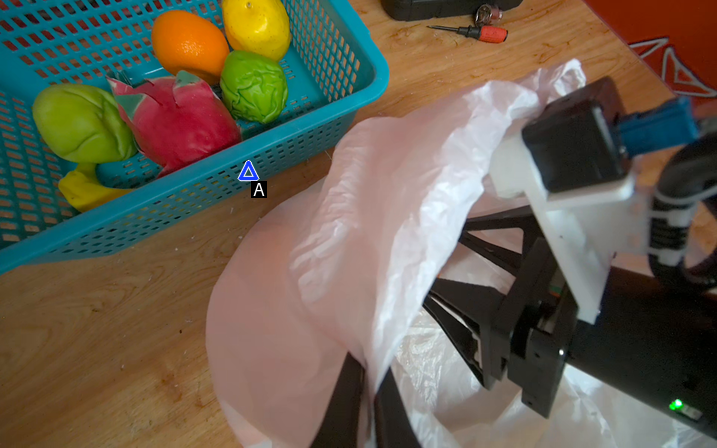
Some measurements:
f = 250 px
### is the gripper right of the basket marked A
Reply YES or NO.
YES

